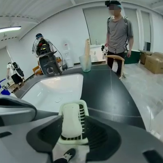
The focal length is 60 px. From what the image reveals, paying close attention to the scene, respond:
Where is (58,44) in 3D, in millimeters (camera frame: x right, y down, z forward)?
(-988, -1706, 2444)

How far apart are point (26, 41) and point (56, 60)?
398.3 cm

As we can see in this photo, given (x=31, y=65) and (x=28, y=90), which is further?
(x=31, y=65)

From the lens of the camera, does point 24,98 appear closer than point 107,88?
No

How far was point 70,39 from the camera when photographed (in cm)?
233.5

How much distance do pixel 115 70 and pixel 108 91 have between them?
1.947 meters

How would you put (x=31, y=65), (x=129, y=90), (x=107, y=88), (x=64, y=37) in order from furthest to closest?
(x=31, y=65) → (x=64, y=37) → (x=129, y=90) → (x=107, y=88)

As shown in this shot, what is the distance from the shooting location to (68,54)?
2530mm

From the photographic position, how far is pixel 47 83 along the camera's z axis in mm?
465

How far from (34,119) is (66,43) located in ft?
9.666

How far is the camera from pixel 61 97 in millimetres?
426

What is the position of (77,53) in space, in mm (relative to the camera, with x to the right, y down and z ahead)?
(-171, -1280, 2664)

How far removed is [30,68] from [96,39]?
13.627 ft

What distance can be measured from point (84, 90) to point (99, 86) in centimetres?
6.7

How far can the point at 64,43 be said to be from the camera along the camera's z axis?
7.931ft

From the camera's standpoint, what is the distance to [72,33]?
218.7 cm

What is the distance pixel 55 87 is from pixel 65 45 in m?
2.546

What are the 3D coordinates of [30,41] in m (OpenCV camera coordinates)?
(-2.654, -2.247, 2.275)

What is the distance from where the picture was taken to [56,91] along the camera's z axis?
0.469 metres

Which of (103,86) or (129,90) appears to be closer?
(103,86)

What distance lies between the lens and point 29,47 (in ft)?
7.997

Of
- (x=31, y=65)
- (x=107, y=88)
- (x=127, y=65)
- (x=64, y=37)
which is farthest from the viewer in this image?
(x=31, y=65)

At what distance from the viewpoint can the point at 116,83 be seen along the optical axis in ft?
0.833
